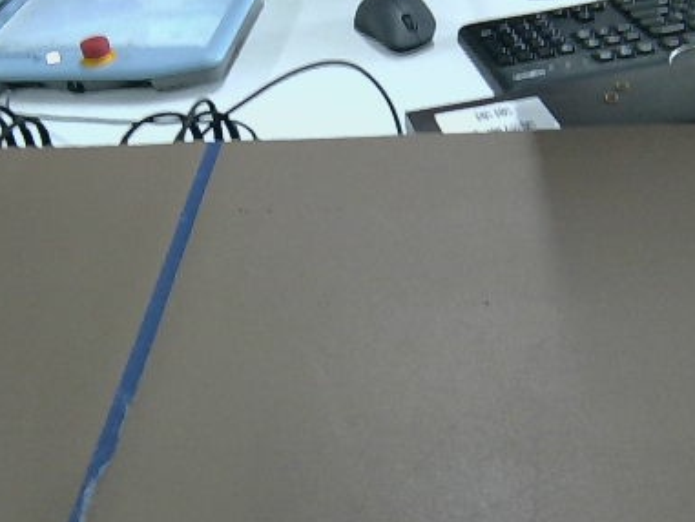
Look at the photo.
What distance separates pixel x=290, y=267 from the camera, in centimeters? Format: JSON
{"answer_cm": 46.4}
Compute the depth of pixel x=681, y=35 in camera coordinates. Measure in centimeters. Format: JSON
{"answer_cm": 78.1}
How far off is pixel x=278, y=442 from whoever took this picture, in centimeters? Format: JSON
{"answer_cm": 37.6}
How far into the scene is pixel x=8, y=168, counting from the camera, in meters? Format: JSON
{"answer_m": 0.559}
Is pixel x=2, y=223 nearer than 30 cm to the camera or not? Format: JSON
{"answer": false}
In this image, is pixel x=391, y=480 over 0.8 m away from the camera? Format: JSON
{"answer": false}
